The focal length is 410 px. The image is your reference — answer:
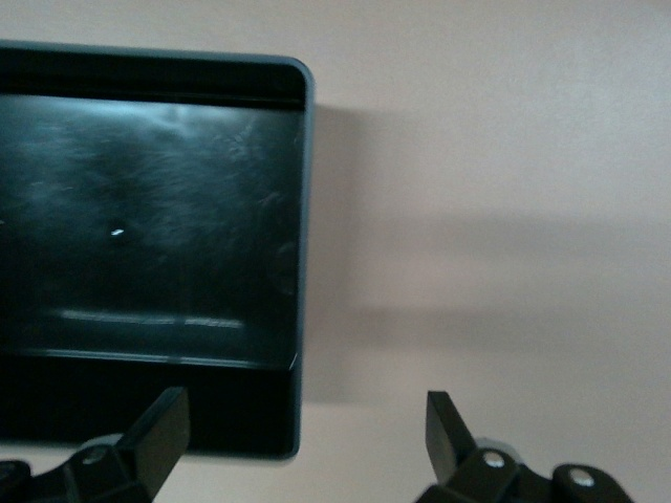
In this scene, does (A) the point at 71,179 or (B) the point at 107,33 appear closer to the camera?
(B) the point at 107,33

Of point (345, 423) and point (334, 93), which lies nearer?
point (334, 93)

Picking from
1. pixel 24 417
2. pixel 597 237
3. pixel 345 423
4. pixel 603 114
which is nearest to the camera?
pixel 24 417

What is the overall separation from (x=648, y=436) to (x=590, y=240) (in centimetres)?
19.8

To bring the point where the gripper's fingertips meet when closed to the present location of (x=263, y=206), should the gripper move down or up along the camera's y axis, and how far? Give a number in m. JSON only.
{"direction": "up", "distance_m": 0.096}

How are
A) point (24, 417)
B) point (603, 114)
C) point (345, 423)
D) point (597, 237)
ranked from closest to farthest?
point (24, 417) < point (603, 114) < point (597, 237) < point (345, 423)

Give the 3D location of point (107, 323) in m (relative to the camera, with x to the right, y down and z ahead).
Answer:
(-0.195, 0.059, 0.340)

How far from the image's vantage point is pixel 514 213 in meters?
0.32

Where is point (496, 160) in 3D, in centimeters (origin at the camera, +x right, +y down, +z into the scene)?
(12.1, -7.1, 30.9)

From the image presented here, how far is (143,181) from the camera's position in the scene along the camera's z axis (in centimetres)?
31.3

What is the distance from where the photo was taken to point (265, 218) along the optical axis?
0.32 m

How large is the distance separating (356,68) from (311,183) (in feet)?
0.30

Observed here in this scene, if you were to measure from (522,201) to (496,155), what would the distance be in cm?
4.2

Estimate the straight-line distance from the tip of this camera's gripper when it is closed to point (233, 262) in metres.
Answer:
0.19

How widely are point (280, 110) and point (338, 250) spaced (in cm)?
11.6

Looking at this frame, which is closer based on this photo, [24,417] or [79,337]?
[24,417]

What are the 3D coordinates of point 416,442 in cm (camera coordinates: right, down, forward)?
(7.2, 17.3, 36.8)

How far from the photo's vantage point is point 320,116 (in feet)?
0.99

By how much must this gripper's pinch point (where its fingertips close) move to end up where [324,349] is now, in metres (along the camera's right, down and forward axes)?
(-0.001, 0.023, 0.185)

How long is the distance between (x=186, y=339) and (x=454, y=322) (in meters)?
0.23

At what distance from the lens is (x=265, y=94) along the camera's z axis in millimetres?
285

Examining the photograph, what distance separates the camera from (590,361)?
1.143ft

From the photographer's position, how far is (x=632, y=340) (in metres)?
0.34

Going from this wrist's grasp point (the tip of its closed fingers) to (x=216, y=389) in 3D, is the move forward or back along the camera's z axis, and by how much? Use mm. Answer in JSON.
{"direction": "forward", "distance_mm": 156}

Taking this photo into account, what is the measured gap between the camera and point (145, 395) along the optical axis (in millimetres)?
309

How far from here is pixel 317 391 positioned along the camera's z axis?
35.8 cm

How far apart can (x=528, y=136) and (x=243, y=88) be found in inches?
8.34
